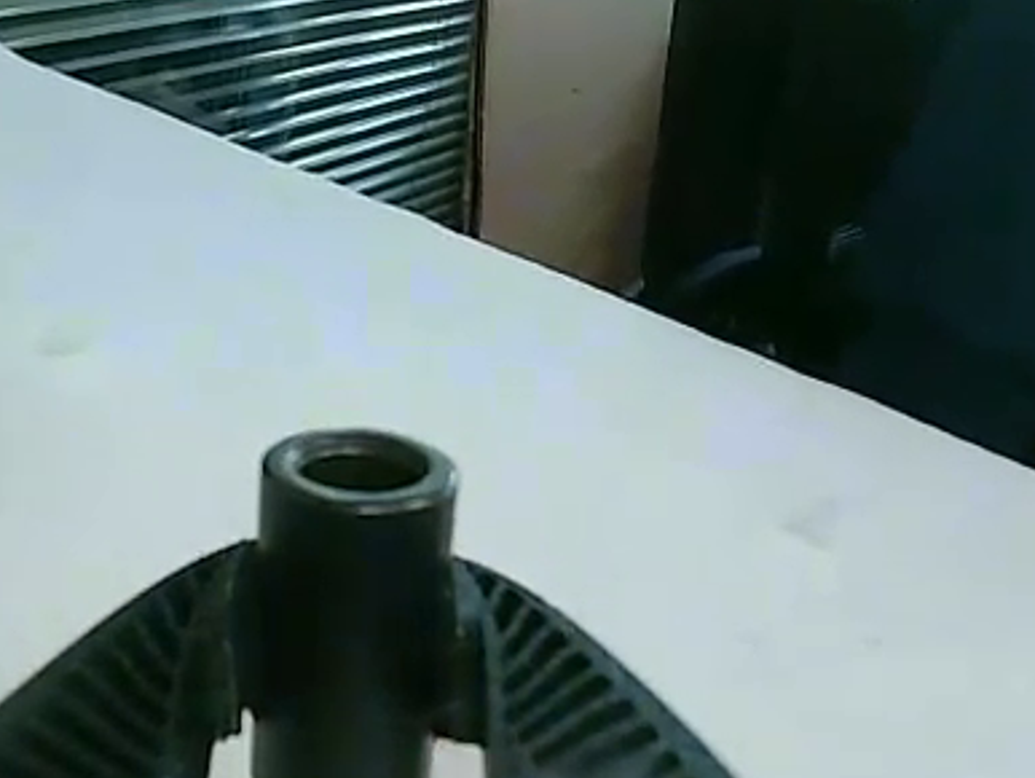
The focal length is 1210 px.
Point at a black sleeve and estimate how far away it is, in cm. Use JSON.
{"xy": [352, 618], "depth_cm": 11.9}
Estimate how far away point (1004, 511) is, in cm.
40.3
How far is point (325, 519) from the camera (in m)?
0.116
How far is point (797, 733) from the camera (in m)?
0.305
